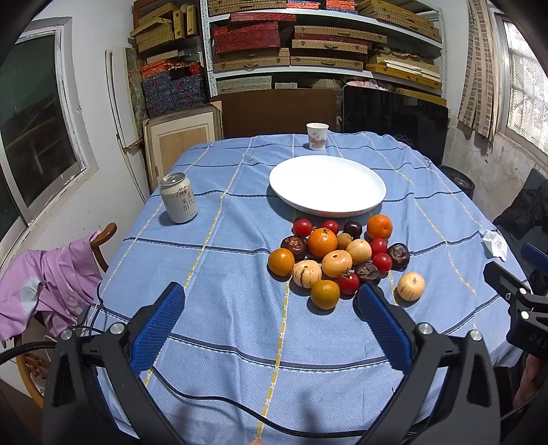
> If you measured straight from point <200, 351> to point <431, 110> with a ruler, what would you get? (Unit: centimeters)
195.7 centimeters
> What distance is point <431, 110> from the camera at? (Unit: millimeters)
1122 millimeters
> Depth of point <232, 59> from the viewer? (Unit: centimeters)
109.6 centimeters
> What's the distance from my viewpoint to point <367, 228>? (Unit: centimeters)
33.4 centimeters
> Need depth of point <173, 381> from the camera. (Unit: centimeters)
17.7 centimeters
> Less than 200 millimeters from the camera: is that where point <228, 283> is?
no
